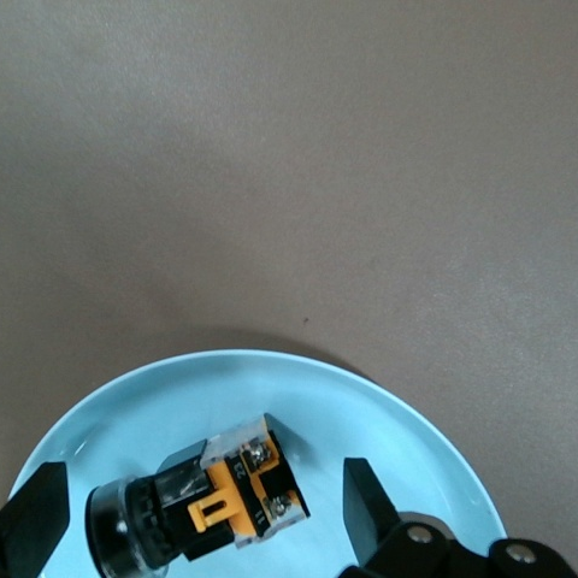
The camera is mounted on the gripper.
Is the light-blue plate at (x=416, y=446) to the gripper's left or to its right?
Right, no doubt.

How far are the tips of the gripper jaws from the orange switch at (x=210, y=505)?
The orange switch at (x=210, y=505) is 21 mm away.

